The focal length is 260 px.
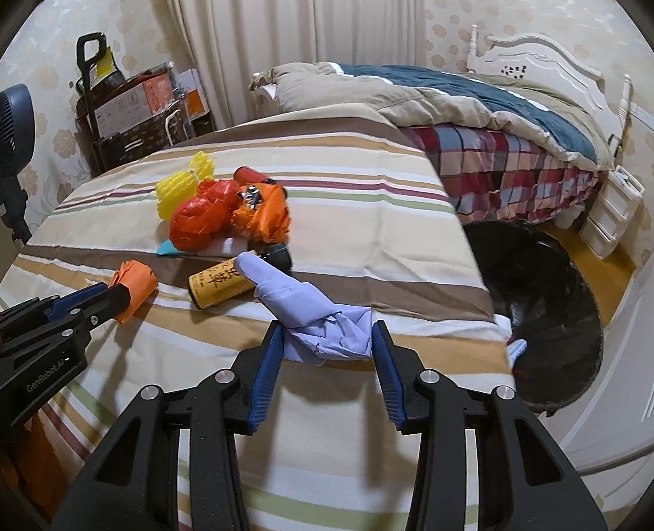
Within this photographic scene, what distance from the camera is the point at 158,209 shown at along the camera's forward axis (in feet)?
0.67

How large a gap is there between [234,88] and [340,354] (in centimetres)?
200.8

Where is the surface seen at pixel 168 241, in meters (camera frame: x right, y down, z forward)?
(-0.143, -0.021, 0.203)

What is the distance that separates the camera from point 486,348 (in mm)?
124

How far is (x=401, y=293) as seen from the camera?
155 mm

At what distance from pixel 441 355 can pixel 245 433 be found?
0.11m

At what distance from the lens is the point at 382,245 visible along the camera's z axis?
18.5cm

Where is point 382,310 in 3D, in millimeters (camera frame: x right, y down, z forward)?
(32, 27, 148)

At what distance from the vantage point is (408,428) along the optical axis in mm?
63

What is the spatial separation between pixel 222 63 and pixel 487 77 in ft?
6.53

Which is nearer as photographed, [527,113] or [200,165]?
[200,165]

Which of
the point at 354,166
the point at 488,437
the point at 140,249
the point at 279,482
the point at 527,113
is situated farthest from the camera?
the point at 527,113

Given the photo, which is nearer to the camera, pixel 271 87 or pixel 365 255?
pixel 365 255

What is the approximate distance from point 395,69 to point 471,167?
50.11 inches

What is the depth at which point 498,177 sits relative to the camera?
562mm

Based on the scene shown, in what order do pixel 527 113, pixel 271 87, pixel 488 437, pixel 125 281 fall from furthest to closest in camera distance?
1. pixel 271 87
2. pixel 527 113
3. pixel 125 281
4. pixel 488 437

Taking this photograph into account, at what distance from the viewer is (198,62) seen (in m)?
1.19

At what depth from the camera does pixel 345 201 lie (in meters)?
0.23

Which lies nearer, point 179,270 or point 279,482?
point 279,482

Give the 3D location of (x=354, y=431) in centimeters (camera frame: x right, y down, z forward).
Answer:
(1.3, 7.9, 10.5)

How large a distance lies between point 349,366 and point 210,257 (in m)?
0.13

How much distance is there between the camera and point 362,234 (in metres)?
0.20

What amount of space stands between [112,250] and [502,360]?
355 millimetres
